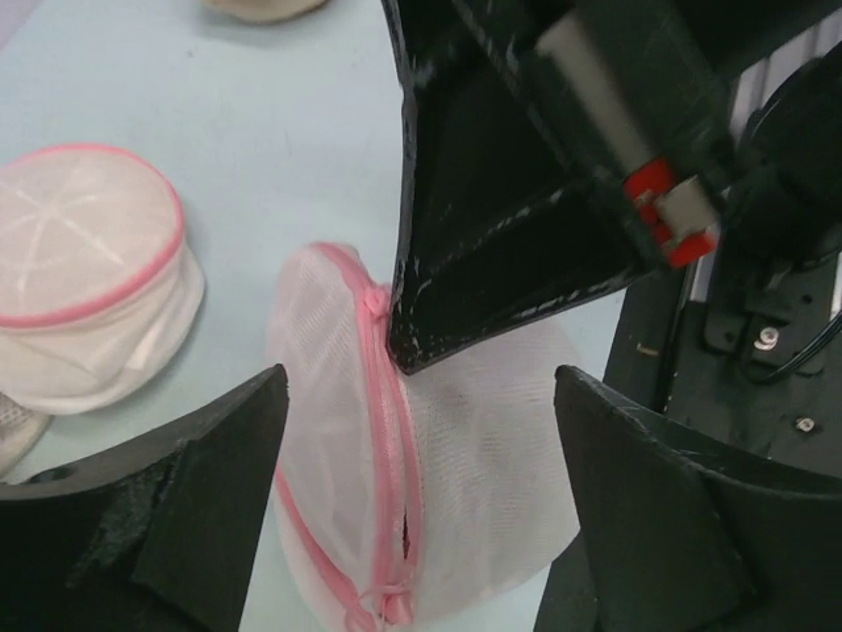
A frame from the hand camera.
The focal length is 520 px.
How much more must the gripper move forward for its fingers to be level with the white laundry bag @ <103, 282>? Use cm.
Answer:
15.2 cm.
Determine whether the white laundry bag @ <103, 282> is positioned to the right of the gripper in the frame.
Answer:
No.
